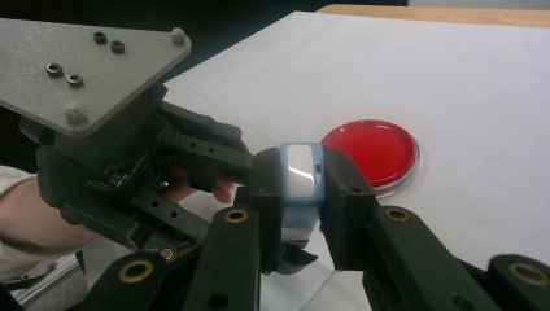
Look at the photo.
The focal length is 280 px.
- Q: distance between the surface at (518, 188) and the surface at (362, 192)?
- Around 6.9 inches
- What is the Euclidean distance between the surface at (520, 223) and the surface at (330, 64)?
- Around 10.9 inches
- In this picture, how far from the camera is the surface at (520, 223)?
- Around 6.5 inches
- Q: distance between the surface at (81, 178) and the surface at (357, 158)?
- Around 7.1 inches
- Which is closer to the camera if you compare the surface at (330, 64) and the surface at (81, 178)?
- The surface at (81, 178)
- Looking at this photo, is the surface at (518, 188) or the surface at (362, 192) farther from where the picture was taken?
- The surface at (518, 188)
